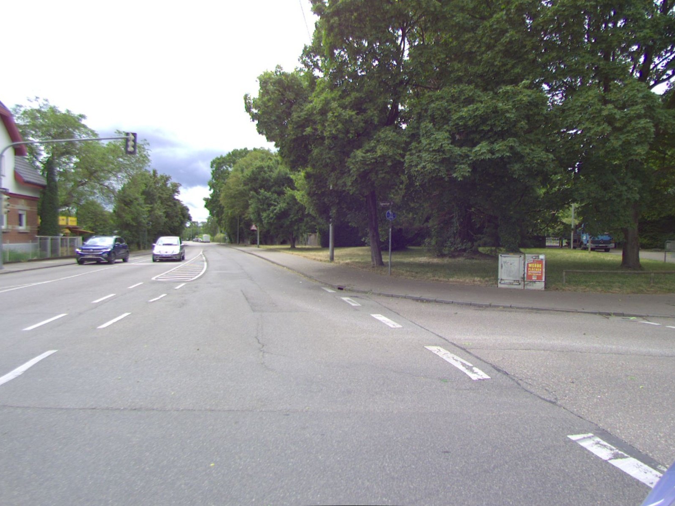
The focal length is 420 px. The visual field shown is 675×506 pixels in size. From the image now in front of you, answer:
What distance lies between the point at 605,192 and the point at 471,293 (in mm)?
4731

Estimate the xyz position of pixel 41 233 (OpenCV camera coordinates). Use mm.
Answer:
(-19572, -1260, 28716)

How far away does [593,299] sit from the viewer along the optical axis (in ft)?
36.2

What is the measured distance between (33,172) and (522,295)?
31.9 metres

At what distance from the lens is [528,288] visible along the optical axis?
1289cm

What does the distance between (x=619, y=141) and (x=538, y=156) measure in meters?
1.93

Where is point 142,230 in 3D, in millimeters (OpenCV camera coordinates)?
(-23712, -2607, 52141)

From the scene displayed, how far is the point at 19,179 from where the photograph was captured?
86.5ft

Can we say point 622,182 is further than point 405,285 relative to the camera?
No

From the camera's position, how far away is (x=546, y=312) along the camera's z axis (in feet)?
31.4

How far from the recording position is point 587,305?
33.7 feet

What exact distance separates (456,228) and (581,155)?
42.7ft

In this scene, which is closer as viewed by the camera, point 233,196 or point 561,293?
point 561,293

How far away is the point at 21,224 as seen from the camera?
27.8 metres

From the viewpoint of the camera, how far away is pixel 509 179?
39.5 feet

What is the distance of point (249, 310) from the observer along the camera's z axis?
30.3 ft

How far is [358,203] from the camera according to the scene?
19261 mm

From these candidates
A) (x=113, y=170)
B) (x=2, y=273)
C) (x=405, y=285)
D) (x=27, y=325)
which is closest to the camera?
(x=27, y=325)

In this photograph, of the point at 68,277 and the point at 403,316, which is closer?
the point at 403,316

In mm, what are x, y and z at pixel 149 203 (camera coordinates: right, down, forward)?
(-22455, -5764, 51148)

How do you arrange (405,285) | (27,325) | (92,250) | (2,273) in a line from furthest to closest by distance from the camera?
1. (92,250)
2. (2,273)
3. (405,285)
4. (27,325)

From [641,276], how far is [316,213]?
14.0 meters

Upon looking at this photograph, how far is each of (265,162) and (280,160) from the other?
23420mm
